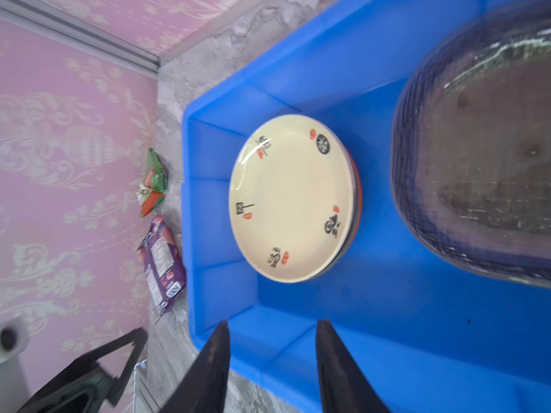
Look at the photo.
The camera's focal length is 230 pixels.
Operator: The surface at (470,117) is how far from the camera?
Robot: The surface at (470,117) lies at roughly 0.156 metres from the camera.
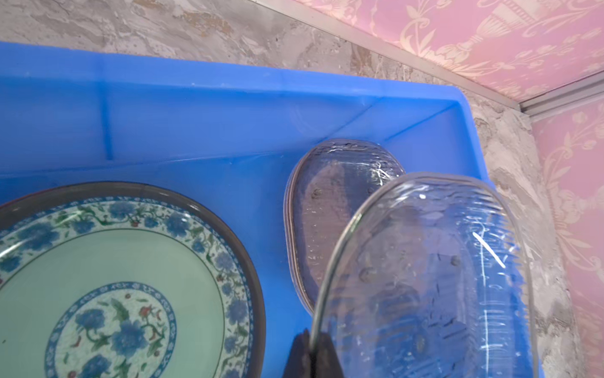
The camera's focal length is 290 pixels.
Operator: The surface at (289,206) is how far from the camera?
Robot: The surface at (289,206) lies at roughly 0.201 metres from the camera.
